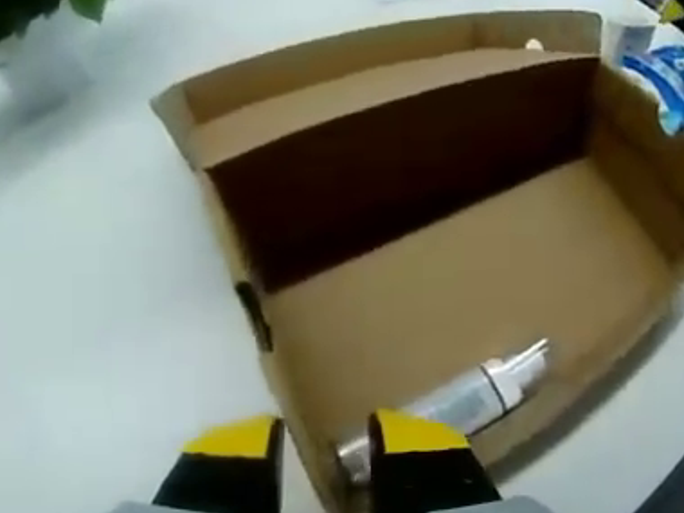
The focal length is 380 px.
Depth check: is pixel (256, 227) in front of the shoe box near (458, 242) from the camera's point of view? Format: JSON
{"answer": true}

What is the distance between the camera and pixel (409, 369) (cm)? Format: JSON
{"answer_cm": 19.7}

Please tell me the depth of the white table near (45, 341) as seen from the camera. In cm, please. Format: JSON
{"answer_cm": 21.0}

